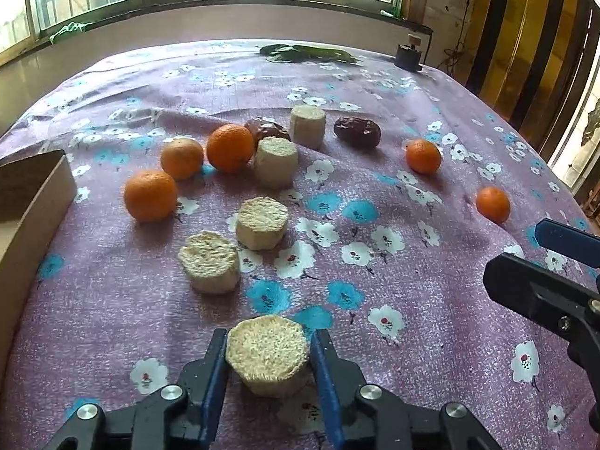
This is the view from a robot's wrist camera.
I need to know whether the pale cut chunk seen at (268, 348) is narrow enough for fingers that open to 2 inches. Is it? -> yes
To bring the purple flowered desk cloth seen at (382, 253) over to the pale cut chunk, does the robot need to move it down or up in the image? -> down
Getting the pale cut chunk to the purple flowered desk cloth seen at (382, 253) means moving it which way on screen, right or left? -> right
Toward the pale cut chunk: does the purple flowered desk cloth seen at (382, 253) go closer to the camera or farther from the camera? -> closer
